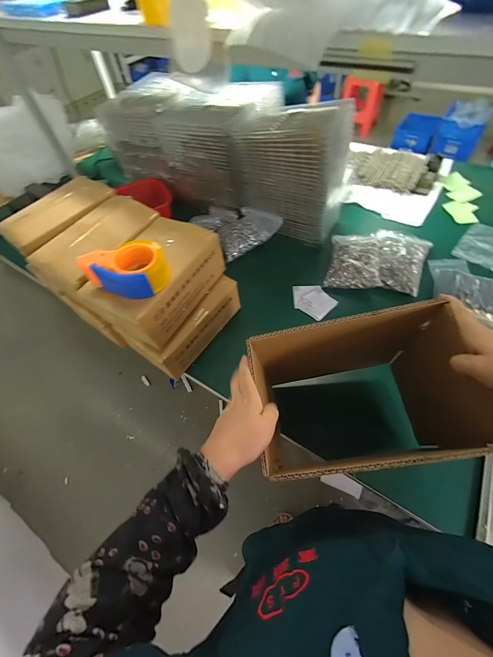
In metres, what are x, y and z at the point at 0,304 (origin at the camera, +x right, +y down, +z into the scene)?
(-1.573, -0.152, 1.726)

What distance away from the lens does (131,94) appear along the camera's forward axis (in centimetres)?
108.1

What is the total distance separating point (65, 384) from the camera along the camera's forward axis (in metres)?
1.867

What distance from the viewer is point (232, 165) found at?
0.855 m

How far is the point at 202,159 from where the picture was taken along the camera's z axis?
0.888 m

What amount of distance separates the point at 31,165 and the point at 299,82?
4.835 feet

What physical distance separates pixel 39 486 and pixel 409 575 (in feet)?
6.298

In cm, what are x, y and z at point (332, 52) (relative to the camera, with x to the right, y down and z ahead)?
(13.3, -42.6, 41.7)

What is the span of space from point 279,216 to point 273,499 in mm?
1130

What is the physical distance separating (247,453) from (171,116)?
0.960 metres

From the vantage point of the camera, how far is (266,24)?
1.452 feet

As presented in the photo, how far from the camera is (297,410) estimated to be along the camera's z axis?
0.736m

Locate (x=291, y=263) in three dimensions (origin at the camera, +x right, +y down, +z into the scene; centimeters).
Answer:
(16.9, -24.5, 101.5)

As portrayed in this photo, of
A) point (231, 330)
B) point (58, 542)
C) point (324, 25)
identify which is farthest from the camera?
point (58, 542)

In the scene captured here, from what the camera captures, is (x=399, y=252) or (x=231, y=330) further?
(x=231, y=330)

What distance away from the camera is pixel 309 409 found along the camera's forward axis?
721 mm

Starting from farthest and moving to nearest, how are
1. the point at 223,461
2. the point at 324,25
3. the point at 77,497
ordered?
the point at 77,497 > the point at 324,25 > the point at 223,461

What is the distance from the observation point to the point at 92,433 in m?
1.797

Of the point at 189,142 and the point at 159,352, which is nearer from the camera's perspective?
the point at 159,352

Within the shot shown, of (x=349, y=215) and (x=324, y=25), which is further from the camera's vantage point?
(x=349, y=215)

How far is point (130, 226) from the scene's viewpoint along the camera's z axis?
64.2 centimetres

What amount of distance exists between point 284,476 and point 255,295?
888 mm

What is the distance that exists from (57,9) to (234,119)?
580mm
